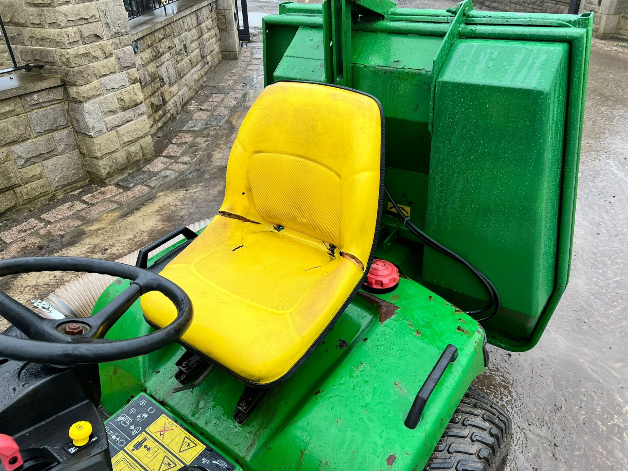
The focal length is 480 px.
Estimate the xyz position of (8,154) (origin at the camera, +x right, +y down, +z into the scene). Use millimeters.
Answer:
(-2207, -584, 3484)

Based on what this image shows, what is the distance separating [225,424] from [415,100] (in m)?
1.23

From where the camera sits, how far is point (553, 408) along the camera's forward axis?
218cm

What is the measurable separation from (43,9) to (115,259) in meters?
1.85

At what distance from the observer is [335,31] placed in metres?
1.71

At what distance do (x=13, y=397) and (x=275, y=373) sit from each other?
605 millimetres

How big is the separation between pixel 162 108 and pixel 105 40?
1384 mm

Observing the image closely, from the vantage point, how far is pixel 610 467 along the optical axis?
6.34 ft

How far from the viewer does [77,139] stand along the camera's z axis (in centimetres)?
393

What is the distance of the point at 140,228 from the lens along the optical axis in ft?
11.6

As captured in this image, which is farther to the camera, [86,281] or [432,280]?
[86,281]

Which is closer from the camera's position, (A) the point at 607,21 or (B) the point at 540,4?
(A) the point at 607,21

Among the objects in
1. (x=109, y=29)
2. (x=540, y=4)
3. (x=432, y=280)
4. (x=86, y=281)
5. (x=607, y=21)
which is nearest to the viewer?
(x=432, y=280)

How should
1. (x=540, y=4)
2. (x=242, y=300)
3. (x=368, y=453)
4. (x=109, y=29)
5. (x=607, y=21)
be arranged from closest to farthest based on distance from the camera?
(x=368, y=453) < (x=242, y=300) < (x=109, y=29) < (x=607, y=21) < (x=540, y=4)

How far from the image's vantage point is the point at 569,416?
214 cm

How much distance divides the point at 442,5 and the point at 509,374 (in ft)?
37.7

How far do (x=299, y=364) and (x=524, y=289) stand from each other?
33.3 inches

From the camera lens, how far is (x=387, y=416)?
1.32m

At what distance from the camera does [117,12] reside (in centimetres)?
380

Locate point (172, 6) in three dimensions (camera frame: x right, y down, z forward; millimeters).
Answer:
(-1679, -2709, 5719)

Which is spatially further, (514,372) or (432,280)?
(514,372)

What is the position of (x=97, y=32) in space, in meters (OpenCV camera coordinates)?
(-1.64, -1.54, 3.66)

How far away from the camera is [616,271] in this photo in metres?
2.95
